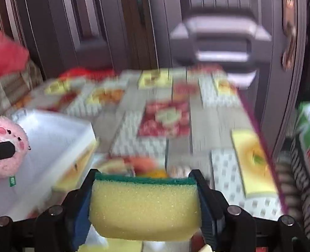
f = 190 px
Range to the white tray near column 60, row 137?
0.449 metres
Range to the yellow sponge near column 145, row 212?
0.092 metres
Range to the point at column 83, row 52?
0.980 metres
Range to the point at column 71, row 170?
0.360 metres
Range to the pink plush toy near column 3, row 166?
0.161 metres
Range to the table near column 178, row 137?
0.410 metres
